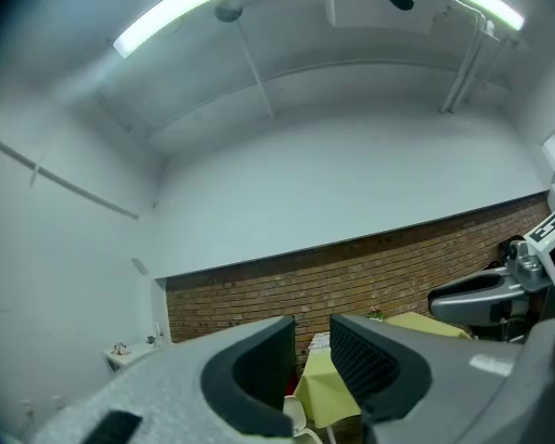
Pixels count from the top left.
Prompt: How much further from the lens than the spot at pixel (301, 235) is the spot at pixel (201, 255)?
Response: about 0.23 m

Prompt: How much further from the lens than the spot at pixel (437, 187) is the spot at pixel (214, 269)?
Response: about 0.54 m

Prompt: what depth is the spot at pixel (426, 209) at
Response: about 0.99 m

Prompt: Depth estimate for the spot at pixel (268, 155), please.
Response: about 1.61 m

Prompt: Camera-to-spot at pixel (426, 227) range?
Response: about 1.06 m

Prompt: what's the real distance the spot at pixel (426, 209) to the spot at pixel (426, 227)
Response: about 0.19 m

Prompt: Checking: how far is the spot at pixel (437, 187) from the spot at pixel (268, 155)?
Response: about 1.61 m

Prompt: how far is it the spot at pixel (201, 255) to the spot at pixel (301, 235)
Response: about 0.94 m

